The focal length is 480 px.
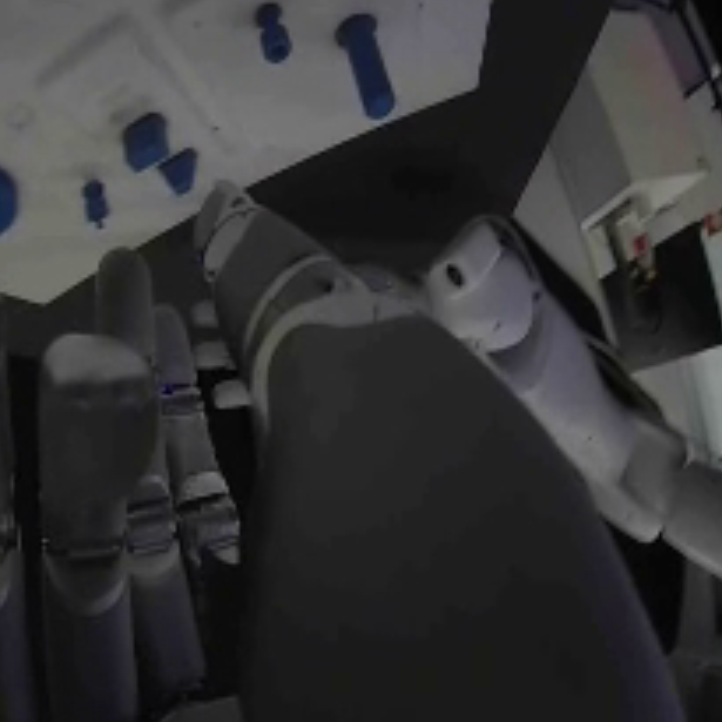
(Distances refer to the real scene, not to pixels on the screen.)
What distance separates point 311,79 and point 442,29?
8.0 cm

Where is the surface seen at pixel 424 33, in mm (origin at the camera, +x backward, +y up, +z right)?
(-252, 150, 40)

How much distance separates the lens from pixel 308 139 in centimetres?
30.6

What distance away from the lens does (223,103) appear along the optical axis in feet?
0.788

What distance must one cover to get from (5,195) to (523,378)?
431mm

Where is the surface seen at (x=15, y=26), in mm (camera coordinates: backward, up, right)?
(-138, 110, -129)

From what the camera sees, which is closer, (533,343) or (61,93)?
(61,93)

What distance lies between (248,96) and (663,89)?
173.6cm

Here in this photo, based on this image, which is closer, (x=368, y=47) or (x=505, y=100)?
(x=368, y=47)

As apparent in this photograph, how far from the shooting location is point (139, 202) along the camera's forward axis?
286 millimetres

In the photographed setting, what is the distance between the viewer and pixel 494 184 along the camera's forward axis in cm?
50.2

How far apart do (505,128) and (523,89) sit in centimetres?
4.8

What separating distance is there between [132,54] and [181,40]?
23 mm

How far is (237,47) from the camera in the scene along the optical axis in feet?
0.679

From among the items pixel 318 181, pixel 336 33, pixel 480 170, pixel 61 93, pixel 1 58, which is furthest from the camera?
pixel 480 170

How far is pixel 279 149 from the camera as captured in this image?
0.997 feet

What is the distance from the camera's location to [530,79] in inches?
13.16

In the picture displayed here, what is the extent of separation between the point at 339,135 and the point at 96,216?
16.6 cm

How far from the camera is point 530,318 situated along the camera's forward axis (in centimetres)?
43.2

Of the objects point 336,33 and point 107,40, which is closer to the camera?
point 107,40

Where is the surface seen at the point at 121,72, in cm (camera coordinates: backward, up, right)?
(-18.8, 11.1, -10.7)

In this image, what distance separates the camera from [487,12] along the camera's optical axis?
252mm

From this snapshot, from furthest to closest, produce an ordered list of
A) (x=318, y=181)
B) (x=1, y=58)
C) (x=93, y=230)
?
(x=318, y=181) > (x=93, y=230) > (x=1, y=58)
